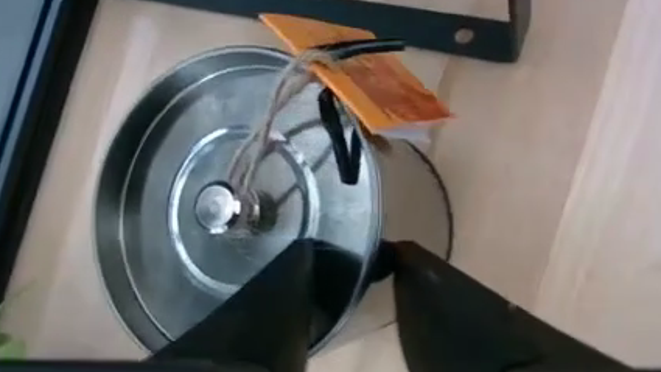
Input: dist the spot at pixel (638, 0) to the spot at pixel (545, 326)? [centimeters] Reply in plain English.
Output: A straight line from the spot at pixel (638, 0) to the spot at pixel (545, 326) would be 13.3cm long.
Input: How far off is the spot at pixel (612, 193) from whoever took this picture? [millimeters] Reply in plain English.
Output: The camera sees the spot at pixel (612, 193) at a depth of 156mm.
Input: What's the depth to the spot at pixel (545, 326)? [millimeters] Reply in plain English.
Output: The spot at pixel (545, 326) lies at roughly 71mm from the camera.
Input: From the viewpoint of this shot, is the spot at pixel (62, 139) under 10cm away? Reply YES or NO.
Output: NO.
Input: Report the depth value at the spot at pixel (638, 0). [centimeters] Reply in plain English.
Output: Looking through the camera, the spot at pixel (638, 0) is about 15.8cm away.
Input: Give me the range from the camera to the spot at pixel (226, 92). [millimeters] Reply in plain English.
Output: In this image, the depth of the spot at pixel (226, 92) is roughly 121mm.
